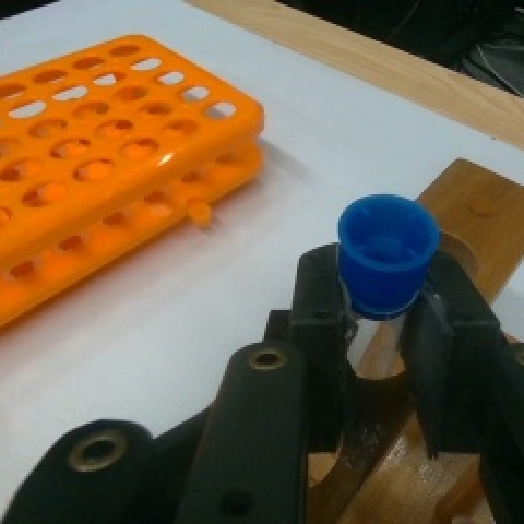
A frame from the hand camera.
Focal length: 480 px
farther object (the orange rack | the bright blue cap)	The orange rack.
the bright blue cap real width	13mm.
